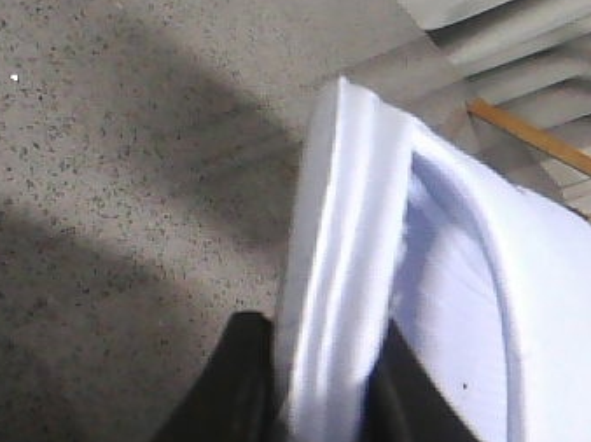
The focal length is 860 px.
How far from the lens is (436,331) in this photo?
0.174m

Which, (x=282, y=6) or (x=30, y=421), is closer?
(x=30, y=421)

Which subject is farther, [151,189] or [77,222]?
[151,189]

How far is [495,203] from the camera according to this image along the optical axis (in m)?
0.159

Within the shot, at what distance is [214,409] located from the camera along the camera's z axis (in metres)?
0.089

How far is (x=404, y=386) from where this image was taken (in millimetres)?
95

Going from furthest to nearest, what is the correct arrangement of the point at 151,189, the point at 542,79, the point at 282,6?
the point at 542,79, the point at 282,6, the point at 151,189

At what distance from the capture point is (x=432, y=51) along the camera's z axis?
934mm

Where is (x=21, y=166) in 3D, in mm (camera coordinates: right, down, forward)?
(-100, -20, 317)

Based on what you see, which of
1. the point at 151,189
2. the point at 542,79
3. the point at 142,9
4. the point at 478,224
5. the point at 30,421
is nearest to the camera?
the point at 478,224

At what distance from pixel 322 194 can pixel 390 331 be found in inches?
0.79

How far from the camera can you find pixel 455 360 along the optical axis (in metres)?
0.175

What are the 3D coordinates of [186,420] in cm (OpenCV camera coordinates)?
(-1.1, 1.9, 8.8)

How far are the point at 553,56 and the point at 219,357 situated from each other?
1.024 m

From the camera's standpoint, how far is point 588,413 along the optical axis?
163 millimetres

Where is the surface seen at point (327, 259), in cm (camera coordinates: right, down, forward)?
(0.4, 0.5, 11.1)

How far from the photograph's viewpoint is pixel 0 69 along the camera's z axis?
1.054 feet

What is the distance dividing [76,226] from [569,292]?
0.706 feet

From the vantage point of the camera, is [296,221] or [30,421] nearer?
[296,221]

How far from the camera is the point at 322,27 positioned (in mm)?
643

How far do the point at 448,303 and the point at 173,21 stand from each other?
1.018 ft

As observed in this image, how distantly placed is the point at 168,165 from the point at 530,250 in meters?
0.265

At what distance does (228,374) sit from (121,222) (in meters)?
0.273
